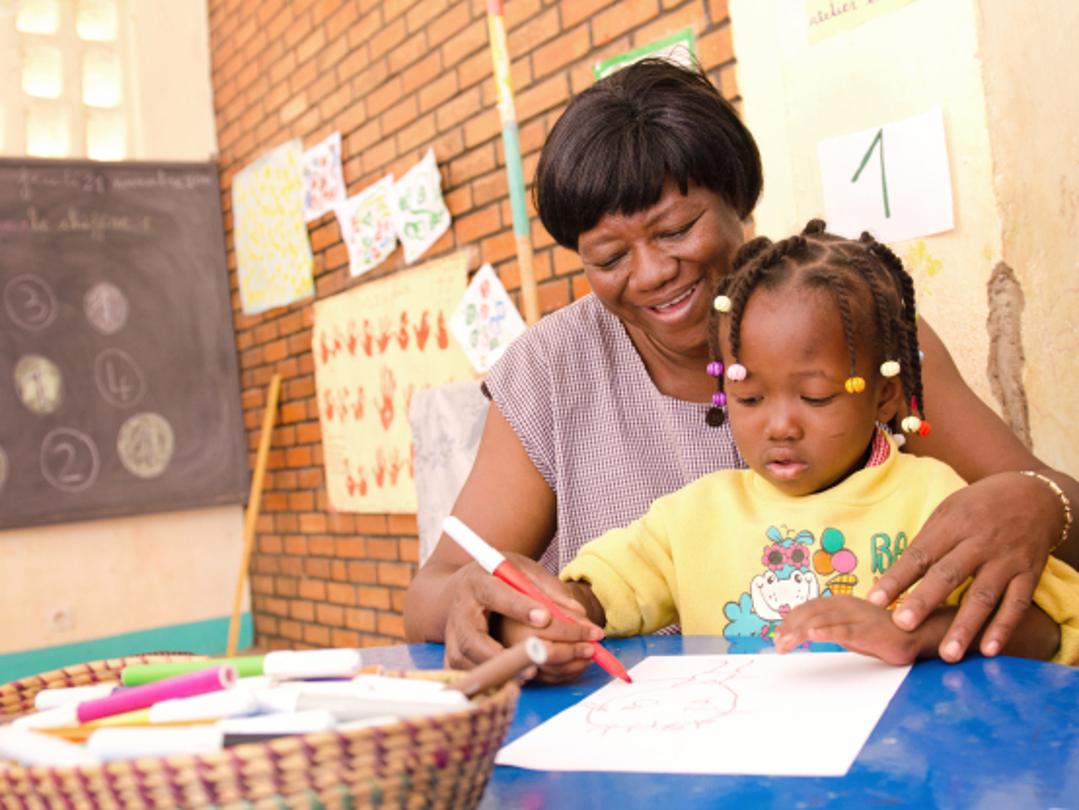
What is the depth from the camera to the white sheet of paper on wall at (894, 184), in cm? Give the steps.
Opposite edges: (821, 177), (950, 177)
True size across the view ≈ 25.1 cm
Apparent size = 950 - 821 = 129 px
Focal length ≈ 1010 px
Depth = focal length · true size / apparent size = 1010 · 25.1 / 129 = 196.5 cm
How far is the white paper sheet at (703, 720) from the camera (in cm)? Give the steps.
Opposite edges: (498, 751), (862, 748)
True size across the view ≈ 27.8 cm
Apparent size = √((862 - 498)² + (751 - 748)²) = 364 px
Depth = focal length · true size / apparent size = 1010 · 27.8 / 364 = 77.1 cm
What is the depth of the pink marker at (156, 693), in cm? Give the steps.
Opposite edges: (76, 714), (236, 673)
True size across the view ≈ 9.7 cm
Apparent size = √((236 - 76)² + (714 - 673)²) = 165 px
Depth = focal length · true size / apparent size = 1010 · 9.7 / 165 = 59.4 cm
